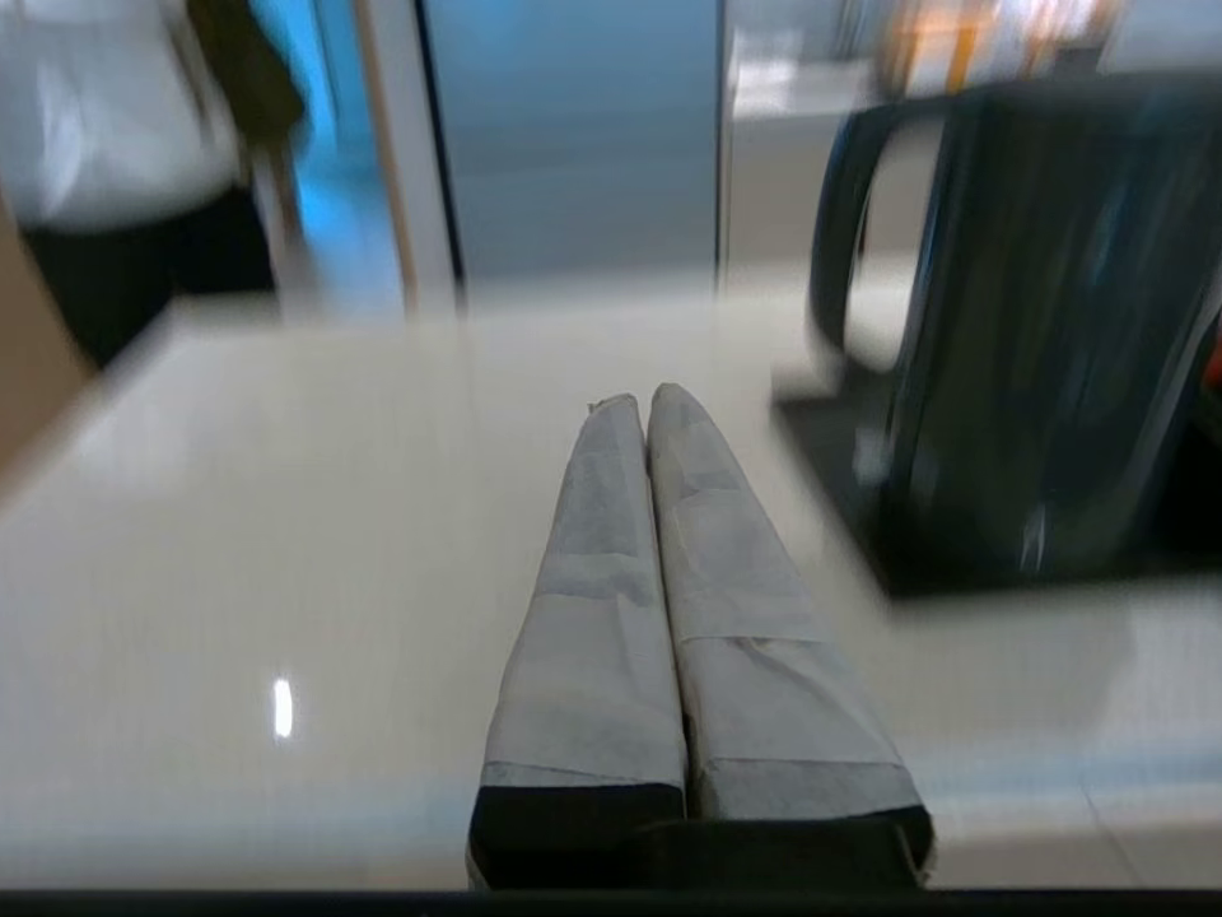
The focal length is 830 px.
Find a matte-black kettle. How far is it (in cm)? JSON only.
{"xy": [1101, 170], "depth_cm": 33.4}
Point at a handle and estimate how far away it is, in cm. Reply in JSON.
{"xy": [868, 125], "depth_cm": 37.4}
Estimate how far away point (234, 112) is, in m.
1.533
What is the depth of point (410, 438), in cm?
62.8
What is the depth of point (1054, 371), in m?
0.380
